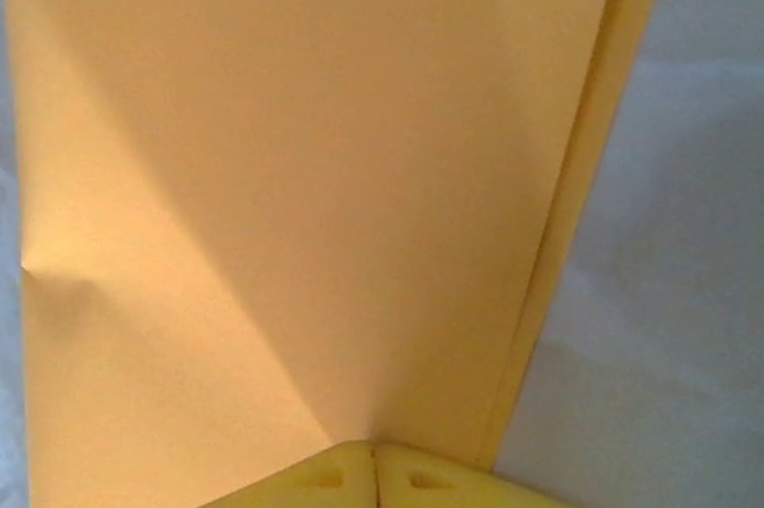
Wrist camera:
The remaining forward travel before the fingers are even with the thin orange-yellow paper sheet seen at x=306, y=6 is 0.014 meters.
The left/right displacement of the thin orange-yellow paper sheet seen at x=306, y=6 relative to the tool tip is 0.008 meters to the left.
